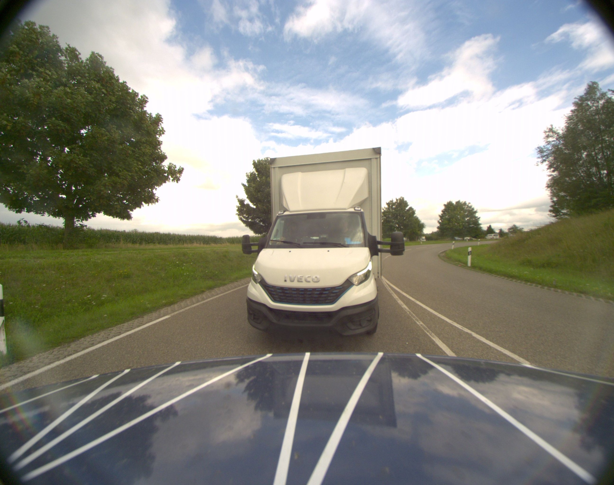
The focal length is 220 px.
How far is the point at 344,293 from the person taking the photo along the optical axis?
2.71 metres

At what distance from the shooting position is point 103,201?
1075 centimetres

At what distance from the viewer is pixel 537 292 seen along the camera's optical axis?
23.0ft

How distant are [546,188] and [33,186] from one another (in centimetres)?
3346

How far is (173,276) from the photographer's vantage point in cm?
824

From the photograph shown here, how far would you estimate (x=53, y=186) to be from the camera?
30.9ft

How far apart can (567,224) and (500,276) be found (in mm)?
12342

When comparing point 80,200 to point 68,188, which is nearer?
point 68,188

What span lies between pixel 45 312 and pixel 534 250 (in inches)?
881

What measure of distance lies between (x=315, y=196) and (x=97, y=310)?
6.18m

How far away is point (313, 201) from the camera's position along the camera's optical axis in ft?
14.0

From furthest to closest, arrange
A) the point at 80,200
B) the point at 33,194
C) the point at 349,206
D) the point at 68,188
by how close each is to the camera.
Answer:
1. the point at 80,200
2. the point at 68,188
3. the point at 33,194
4. the point at 349,206

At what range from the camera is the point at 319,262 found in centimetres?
320

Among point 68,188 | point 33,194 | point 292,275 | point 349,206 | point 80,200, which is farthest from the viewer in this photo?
point 80,200

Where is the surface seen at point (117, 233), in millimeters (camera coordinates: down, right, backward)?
(-1285, -20911, -23670)

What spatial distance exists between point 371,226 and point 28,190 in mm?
14349

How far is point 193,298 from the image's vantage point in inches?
257

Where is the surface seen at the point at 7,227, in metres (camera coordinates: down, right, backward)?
(-1.40, -24.07, -17.26)

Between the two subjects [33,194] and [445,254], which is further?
[445,254]

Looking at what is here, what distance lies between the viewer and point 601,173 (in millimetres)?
16313

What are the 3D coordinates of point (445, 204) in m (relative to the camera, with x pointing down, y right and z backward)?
(-11.26, 38.07, -59.70)

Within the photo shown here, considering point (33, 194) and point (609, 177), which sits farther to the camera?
point (609, 177)

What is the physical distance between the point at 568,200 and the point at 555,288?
17.7m
